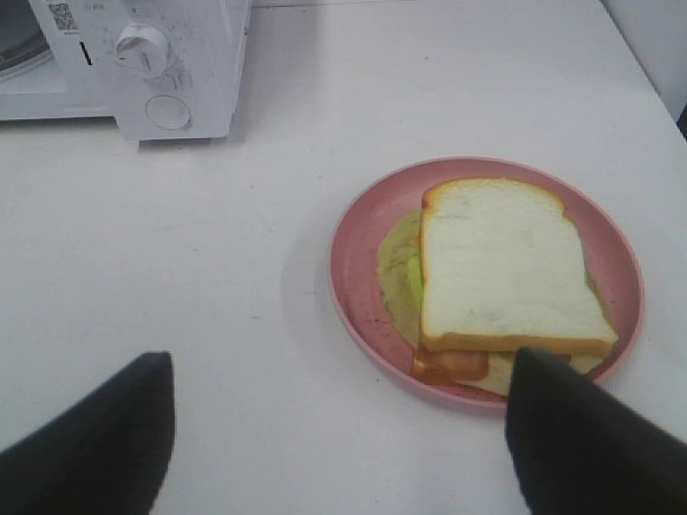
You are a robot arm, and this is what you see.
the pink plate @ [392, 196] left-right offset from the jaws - 0.048m to the right
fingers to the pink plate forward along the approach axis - 0.343m
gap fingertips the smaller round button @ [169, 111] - 0.424m
